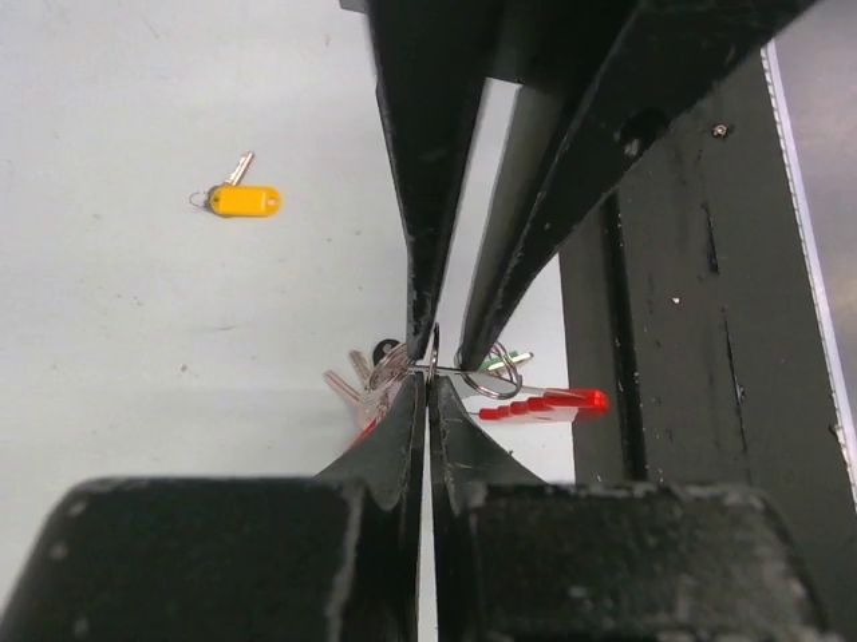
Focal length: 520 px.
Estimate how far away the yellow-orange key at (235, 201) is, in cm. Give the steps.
Actual span ≈ 5.1 cm
Edges: (206, 201), (280, 201)
Span in the image = 280 − 206 = 74 px
Distance = focal length × actual span / span in the image = 520 × 5.1 / 74 = 35.8 cm
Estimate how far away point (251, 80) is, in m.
0.393
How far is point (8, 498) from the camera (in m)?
0.319
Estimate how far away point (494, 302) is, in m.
0.121
